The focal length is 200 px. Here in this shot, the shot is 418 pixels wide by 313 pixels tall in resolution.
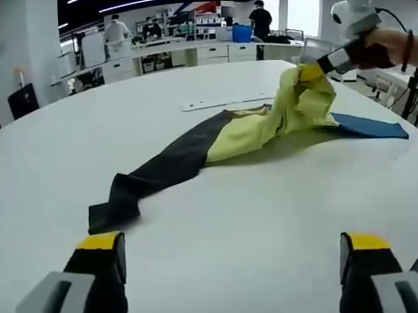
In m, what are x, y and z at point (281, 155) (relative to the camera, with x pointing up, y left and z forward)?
(0.002, -0.134, 0.352)

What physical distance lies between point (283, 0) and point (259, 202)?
6.54m

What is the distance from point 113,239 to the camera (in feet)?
0.30

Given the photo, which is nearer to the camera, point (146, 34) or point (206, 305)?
point (206, 305)

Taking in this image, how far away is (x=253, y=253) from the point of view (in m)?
0.21

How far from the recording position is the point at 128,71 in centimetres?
202.5

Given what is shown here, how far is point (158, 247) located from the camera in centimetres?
22.7

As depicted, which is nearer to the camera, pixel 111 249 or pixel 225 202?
pixel 111 249

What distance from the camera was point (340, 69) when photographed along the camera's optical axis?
231 millimetres

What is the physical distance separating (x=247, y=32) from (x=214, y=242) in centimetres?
269.3

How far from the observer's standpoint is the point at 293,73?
0.29 meters

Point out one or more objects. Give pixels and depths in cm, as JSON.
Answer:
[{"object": "big white table", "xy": [232, 250], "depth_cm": 21.8}]

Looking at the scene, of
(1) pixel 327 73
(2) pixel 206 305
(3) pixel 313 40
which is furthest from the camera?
(3) pixel 313 40

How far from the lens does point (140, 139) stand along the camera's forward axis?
1.475 ft

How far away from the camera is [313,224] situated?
22.8cm

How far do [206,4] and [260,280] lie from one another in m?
6.72

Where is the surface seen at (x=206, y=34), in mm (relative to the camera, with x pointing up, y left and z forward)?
(3044, 144, 4261)

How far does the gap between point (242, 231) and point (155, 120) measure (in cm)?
39.8
